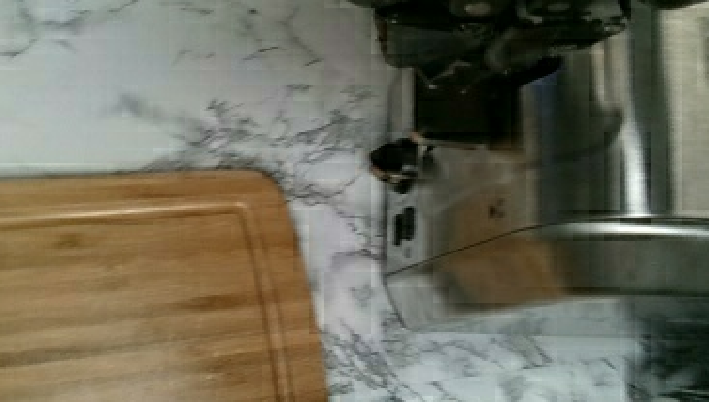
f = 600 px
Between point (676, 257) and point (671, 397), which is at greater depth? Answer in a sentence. Point (671, 397), it's more distant.
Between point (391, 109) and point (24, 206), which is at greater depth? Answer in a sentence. Point (391, 109), it's more distant.
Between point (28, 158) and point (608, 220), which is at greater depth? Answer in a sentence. Point (28, 158), it's more distant.
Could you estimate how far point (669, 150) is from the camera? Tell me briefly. About 17.7 centimetres from the camera.
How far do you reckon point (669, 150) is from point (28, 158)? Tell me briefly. Around 28.9 centimetres.
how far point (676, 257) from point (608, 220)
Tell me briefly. Close to 2.1 centimetres.
